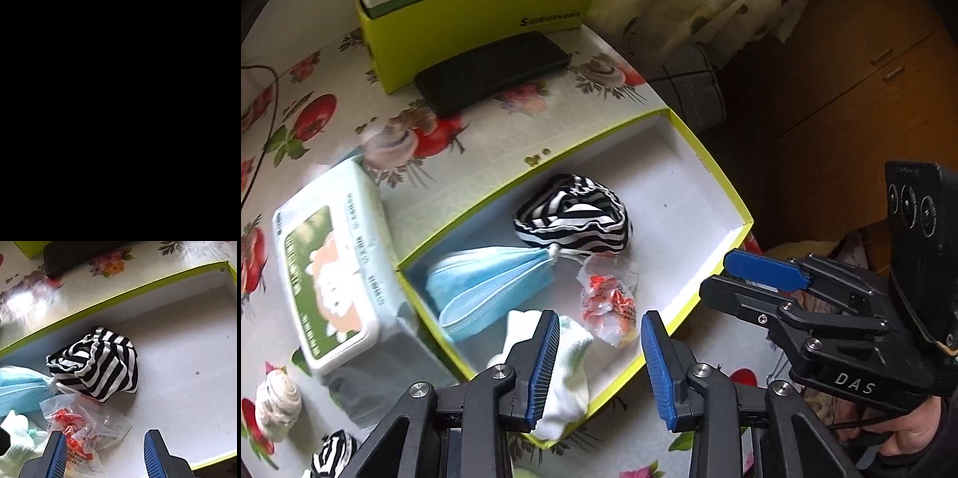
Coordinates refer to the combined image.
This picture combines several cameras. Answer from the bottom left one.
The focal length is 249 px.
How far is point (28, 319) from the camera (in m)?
0.300
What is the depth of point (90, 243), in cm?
29.8
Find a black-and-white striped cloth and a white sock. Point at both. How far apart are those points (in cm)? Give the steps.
Black-and-white striped cloth: at (100, 365), depth ≈ 19.2 cm
White sock: at (19, 442), depth ≈ 19.2 cm
Difference in the image plane ≈ 9.2 cm
Depth difference = 19.2 - 19.2 = 0.0 cm
Distance = sqrt(difference in the image plane^2 + depth difference^2) = sqrt(9.2^2 + 0.0^2) = 9.2 cm
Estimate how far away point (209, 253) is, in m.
0.236
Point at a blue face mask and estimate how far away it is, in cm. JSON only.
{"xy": [15, 390], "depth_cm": 22.5}
